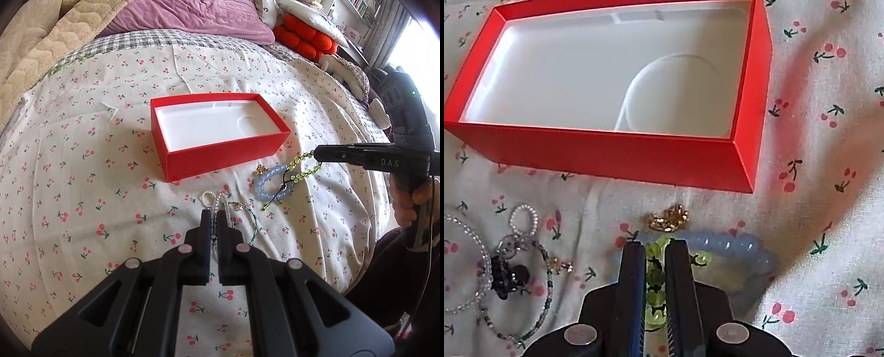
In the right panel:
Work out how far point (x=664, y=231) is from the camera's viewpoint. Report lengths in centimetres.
21.5 cm
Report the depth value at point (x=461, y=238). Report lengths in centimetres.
25.4 cm
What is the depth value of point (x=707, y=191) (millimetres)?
213 mm
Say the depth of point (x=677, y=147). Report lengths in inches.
6.7 in
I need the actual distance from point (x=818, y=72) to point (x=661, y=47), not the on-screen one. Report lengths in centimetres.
8.7 cm
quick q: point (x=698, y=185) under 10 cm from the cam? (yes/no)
No
